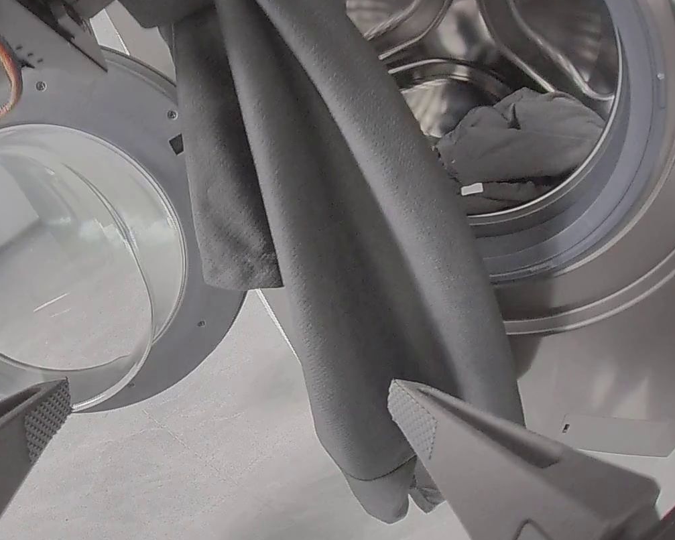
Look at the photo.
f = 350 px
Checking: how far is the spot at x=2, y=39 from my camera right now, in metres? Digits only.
0.066
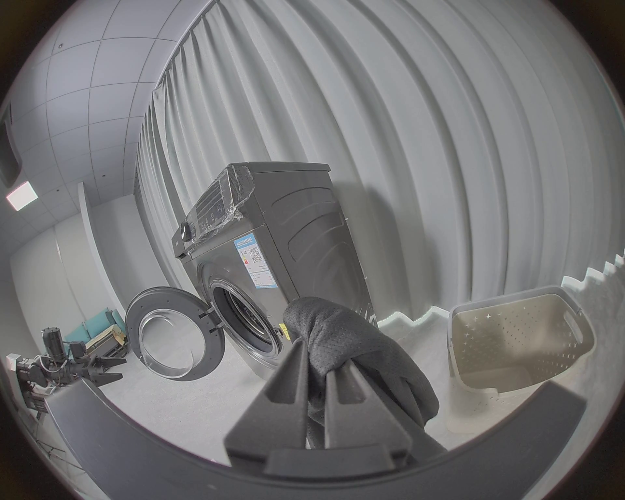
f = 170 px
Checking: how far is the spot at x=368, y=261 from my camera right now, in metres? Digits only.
0.780
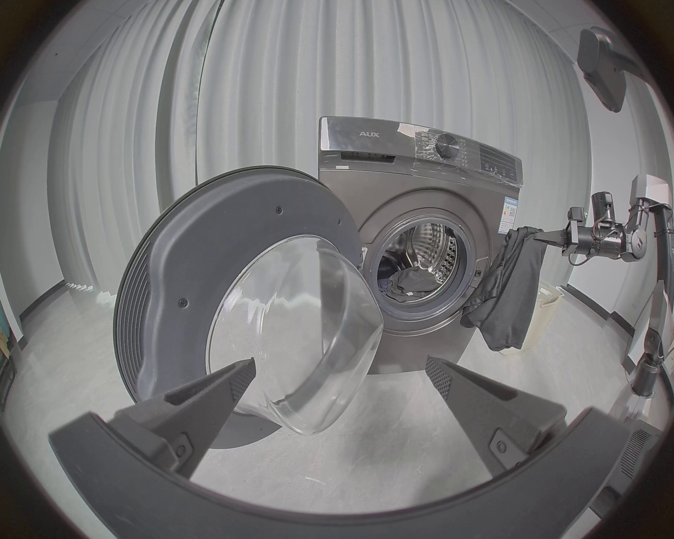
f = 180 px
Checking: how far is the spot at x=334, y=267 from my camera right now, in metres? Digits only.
0.257
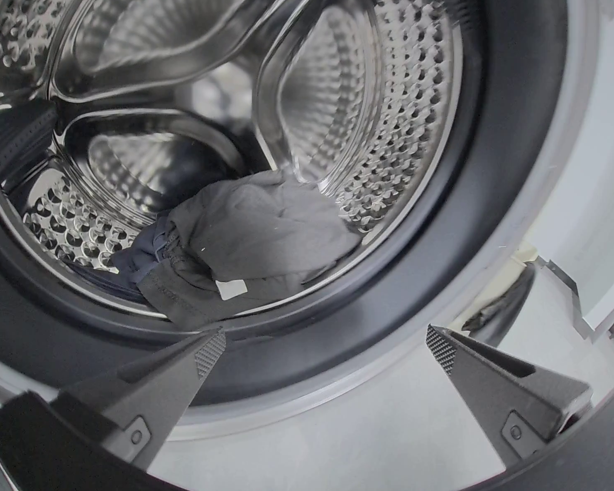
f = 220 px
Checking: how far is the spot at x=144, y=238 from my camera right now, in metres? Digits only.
0.219
